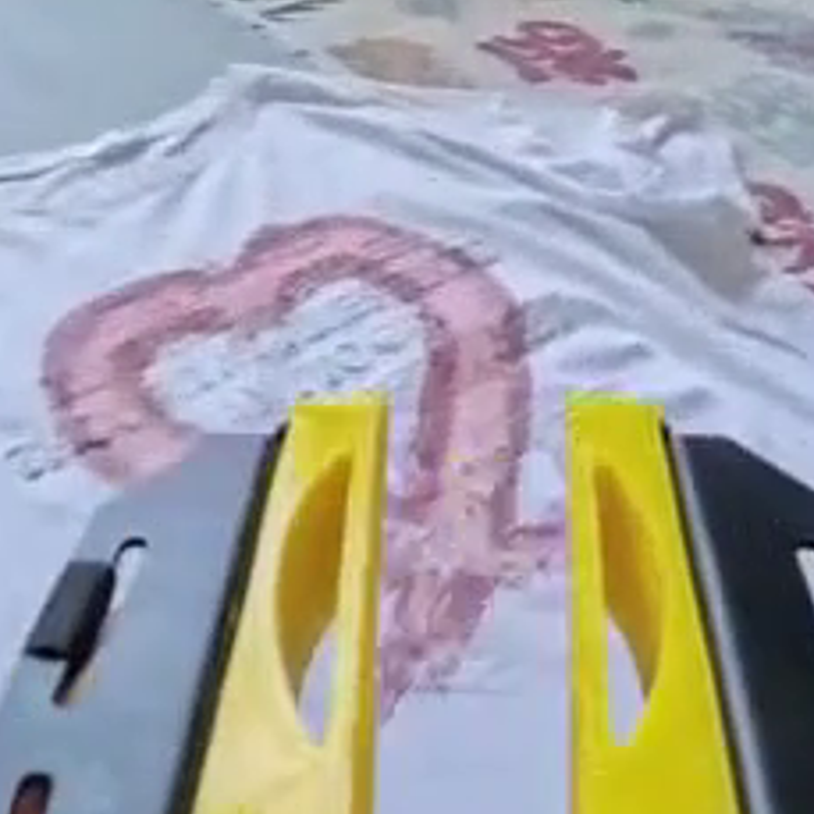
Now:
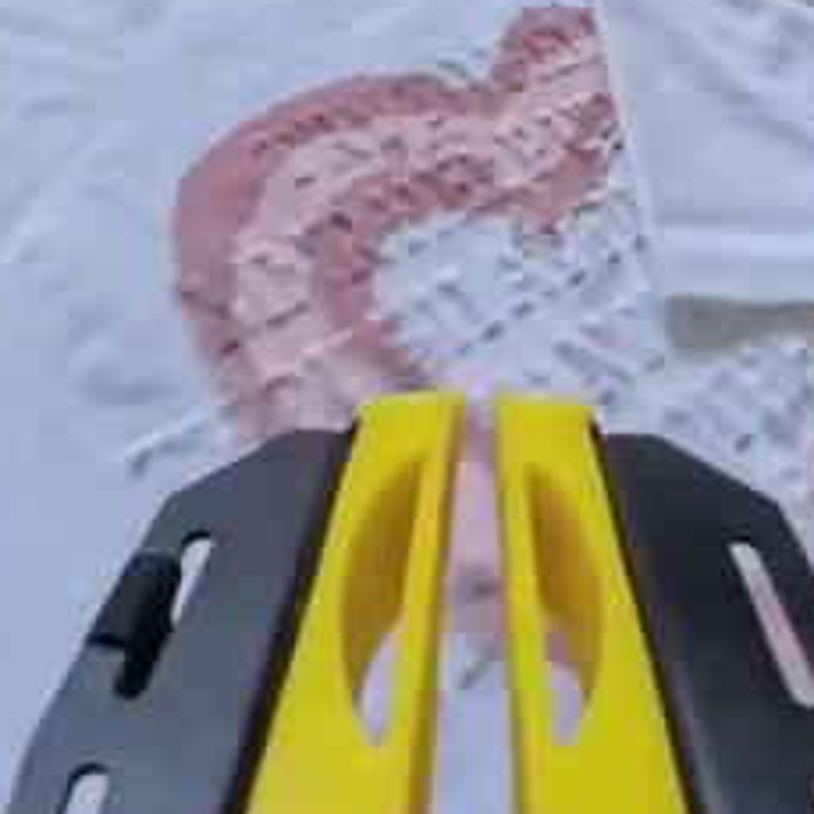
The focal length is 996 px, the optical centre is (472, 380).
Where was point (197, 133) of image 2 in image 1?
[61, 306]
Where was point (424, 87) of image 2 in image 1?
[191, 274]
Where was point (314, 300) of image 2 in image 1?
[112, 381]
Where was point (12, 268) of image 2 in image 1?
out of view
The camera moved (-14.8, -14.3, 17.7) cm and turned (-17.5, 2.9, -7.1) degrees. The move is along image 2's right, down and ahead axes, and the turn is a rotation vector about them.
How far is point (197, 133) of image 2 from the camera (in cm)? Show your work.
In image 1: (61, 306)
Lens distortion: too large to triangulate
Depth by eye ≈ 28.1 cm
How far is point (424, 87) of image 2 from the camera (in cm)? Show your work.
In image 1: (191, 274)
Lens distortion: small
Without the rotation = (191, 274) rotated by (17.5, -2.9, 7.1) degrees = (144, -101)
Shift in x = 144 − 424 = -280 px
Pixels from centre = 144 − 472 = -328 px
Depth = (focal length × move right − pixels from centre × move ahead) / shift = (996 × (-14.8) − (-328) × 17.7) / (-280) = (-14740.8 − (-5805.6)) / (-280) = -8935.2 / (-280) = 31.9 cm
